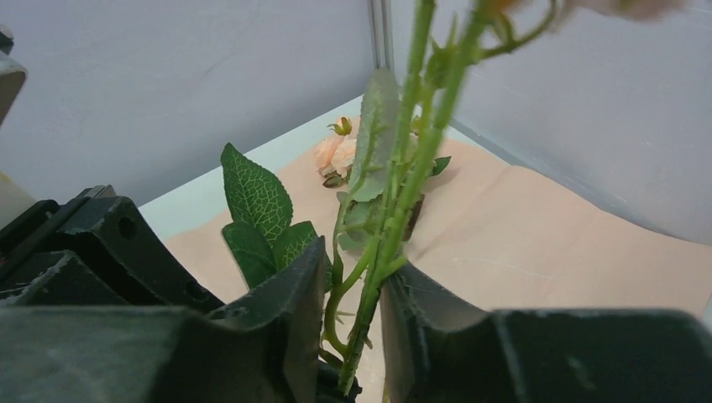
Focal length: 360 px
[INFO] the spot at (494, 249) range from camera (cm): 44
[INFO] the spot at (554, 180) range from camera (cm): 51
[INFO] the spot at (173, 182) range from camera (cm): 63
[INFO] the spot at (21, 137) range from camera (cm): 48
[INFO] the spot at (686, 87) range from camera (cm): 34
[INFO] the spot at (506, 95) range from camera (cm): 52
